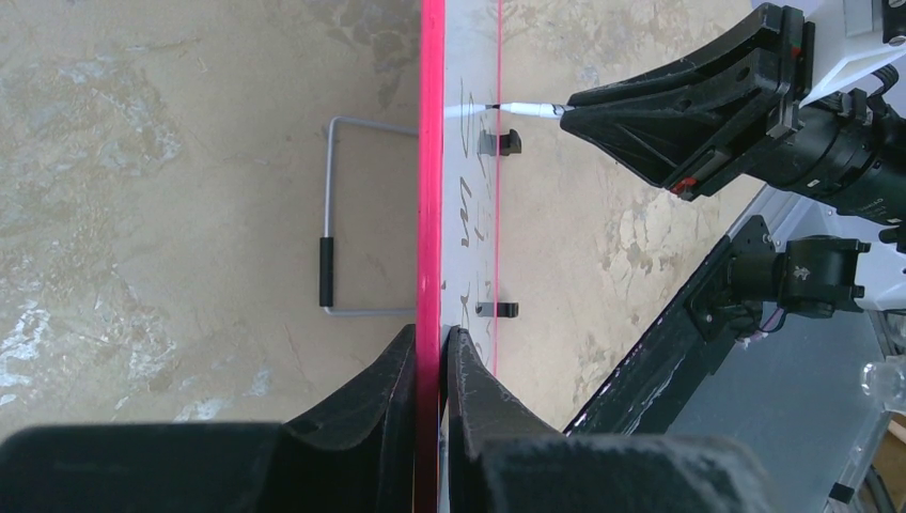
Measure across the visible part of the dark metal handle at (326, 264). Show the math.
Actual span: about 5.3 cm
Opposite edges: (326, 237), (326, 306)
Apparent span = 306 - 237 = 69 px
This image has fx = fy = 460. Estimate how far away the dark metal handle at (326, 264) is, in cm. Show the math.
Distance = focal length * actual span / apparent span = 460 * 5.3 / 69 = 35.3 cm
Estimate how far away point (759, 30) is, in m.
0.229
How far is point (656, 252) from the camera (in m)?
0.549
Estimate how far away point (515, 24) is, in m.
0.441
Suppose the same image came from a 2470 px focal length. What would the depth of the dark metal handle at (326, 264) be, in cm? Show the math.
Distance = focal length * actual span / apparent span = 2470 * 5.3 / 69 = 189.7 cm
